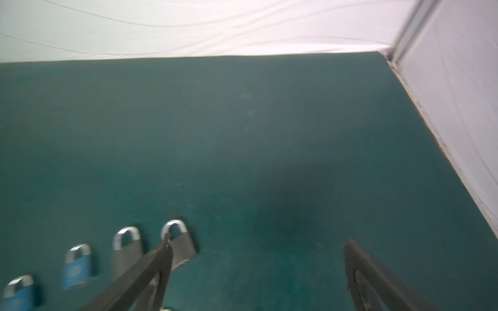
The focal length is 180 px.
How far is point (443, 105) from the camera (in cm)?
32.8
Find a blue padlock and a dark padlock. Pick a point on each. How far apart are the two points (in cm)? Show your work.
Blue padlock: pixel (76, 273), depth ~ 19.7 cm
Dark padlock: pixel (126, 255), depth ~ 20.3 cm
Offset in the image plane ~ 5.3 cm
Depth offset = 20.3 - 19.7 = 0.6 cm
Distance = sqrt(offset in the image plane**2 + depth offset**2) = sqrt(5.3**2 + 0.6**2) = 5.3 cm
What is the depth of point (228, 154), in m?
0.280
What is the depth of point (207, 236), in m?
0.220
